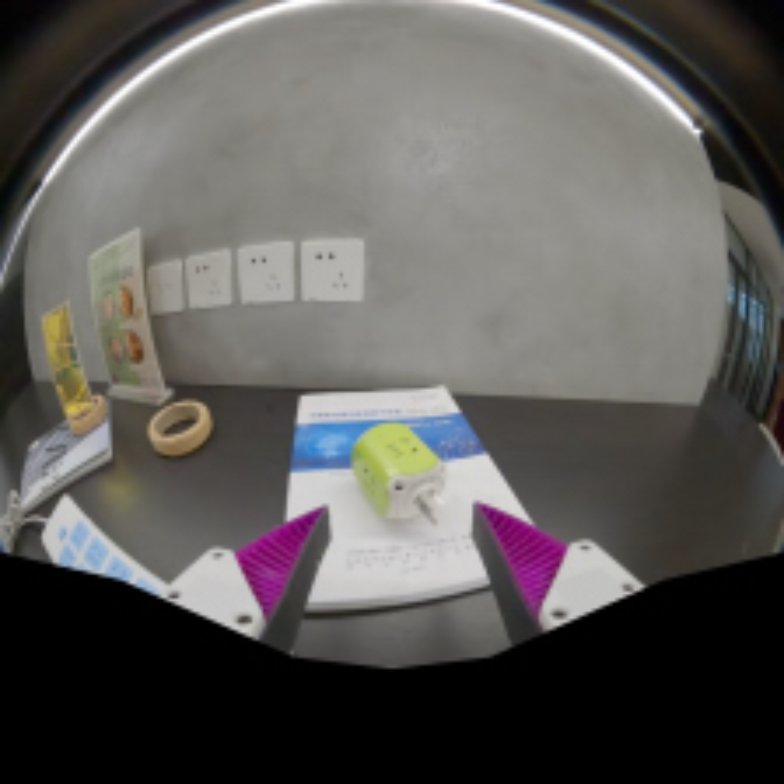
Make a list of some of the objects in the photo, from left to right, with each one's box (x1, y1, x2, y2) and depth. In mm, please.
- beige tape roll: [147, 399, 214, 458]; 332 mm
- white wall socket: [147, 259, 186, 315]; 390 mm
- white wall socket: [186, 248, 234, 308]; 388 mm
- white wall socket: [238, 242, 294, 304]; 389 mm
- white blue book: [287, 388, 528, 612]; 211 mm
- white wall socket: [301, 238, 364, 301]; 392 mm
- green travel adapter: [354, 424, 444, 522]; 226 mm

